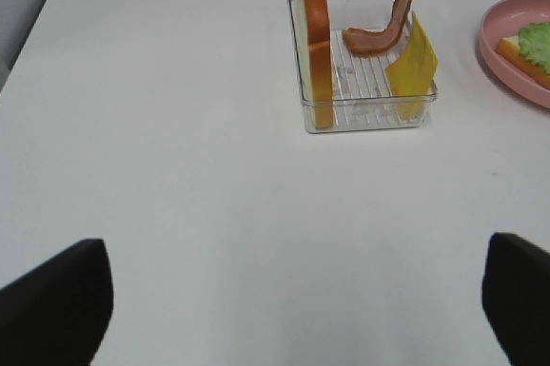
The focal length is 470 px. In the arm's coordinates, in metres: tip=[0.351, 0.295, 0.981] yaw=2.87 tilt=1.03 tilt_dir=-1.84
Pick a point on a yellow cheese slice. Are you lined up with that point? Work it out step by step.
Yellow cheese slice: at (410, 73)
Spot straight below the gripper: below the picture
Gap right in the picture ~ 0.124 m
Gap up in the picture ~ 0.320 m
Picture right, in the arm's axes = (cos(yaw), sin(yaw)) = (cos(2.87), sin(2.87)) = (-0.963, 0.268)
Picture up, in the arm's axes = (-sin(yaw), cos(yaw)) = (-0.268, -0.963)
Move = gap right * picture right + gap up * picture up = 0.124 * (-0.963, 0.268) + 0.320 * (-0.268, -0.963) = (-0.205, -0.275) m
Goal = tip + move = (0.351, 0.295) + (-0.205, -0.275) = (0.146, 0.020) m
Length of the move = sqrt((-0.205)**2 + (-0.275)**2) = 0.343 m
Lined up (within 0.02 m)? 0.343 >= 0.02, so no
